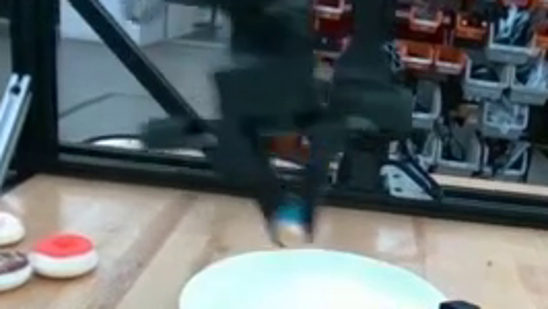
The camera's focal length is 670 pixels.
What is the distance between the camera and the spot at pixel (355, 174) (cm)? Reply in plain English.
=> Approximately 75.2 centimeters.
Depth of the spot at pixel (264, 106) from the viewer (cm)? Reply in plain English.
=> Roughly 41.7 centimeters.
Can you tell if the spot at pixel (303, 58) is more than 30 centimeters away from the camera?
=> Yes
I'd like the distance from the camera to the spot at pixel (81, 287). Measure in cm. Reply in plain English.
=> The spot at pixel (81, 287) sits about 52.4 centimeters away.
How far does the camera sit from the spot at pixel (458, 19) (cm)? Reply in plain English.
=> It's 214.1 centimeters away.
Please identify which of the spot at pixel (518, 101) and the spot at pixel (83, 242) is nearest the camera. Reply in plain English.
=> Pretty sure it's the spot at pixel (83, 242).
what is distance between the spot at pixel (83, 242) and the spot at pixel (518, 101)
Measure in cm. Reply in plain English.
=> Approximately 177.1 centimeters.
